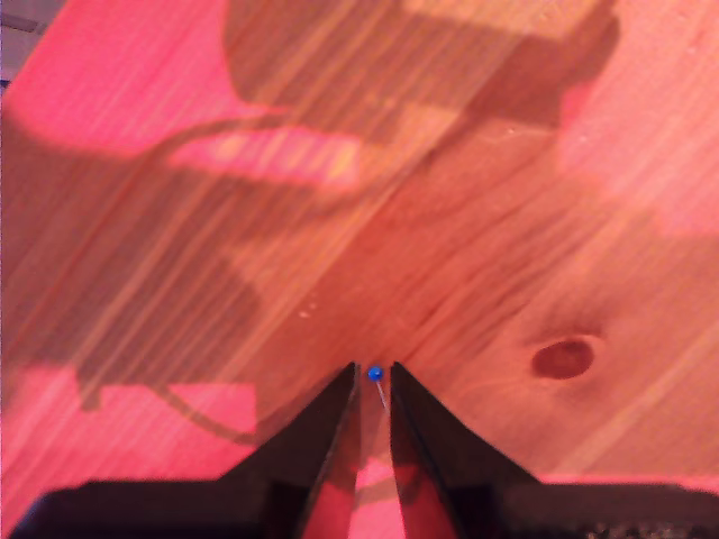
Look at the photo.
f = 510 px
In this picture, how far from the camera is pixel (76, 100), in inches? 4.8 in or so.
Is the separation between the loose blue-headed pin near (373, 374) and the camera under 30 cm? yes
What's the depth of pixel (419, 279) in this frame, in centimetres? It's roughly 13.2 cm from the lens.
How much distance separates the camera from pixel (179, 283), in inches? It's about 5.2 in away.
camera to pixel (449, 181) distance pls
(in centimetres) Close to 12.7 cm.
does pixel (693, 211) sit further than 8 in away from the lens no
